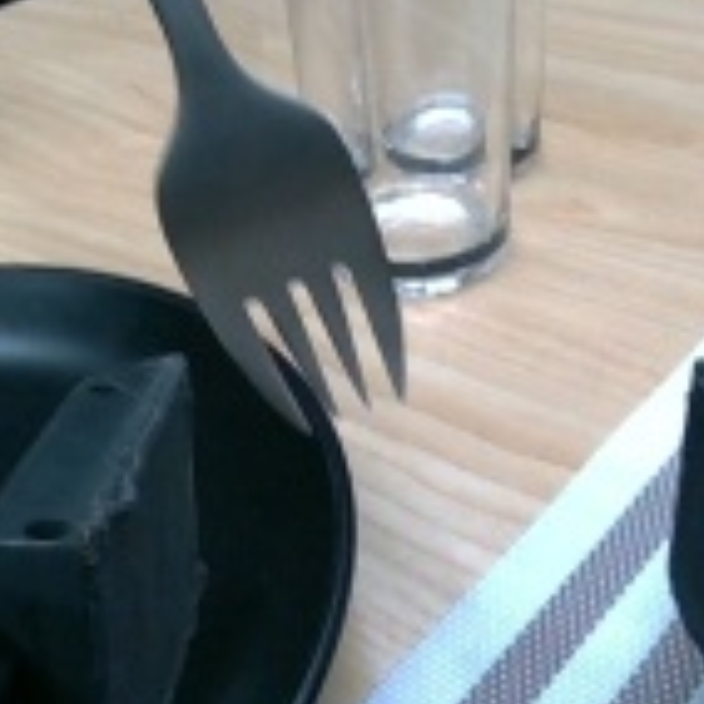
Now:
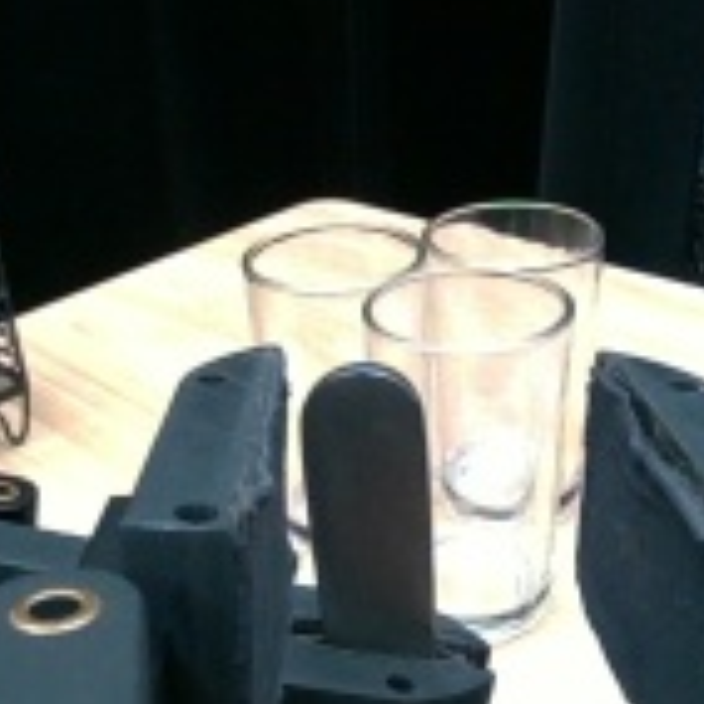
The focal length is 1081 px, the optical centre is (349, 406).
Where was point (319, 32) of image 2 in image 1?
out of view
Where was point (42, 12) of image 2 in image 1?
out of view
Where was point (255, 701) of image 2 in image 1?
on the gripper
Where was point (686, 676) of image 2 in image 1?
on the gripper
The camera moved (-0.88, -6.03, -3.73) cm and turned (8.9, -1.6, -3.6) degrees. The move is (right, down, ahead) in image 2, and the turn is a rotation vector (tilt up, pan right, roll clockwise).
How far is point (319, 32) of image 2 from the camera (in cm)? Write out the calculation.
In image 1: out of view, so can't triangulate
Estimated depth ~ 150.6 cm
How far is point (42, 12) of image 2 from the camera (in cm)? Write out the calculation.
In image 1: out of view, so can't triangulate
Estimated depth ~ 125.2 cm
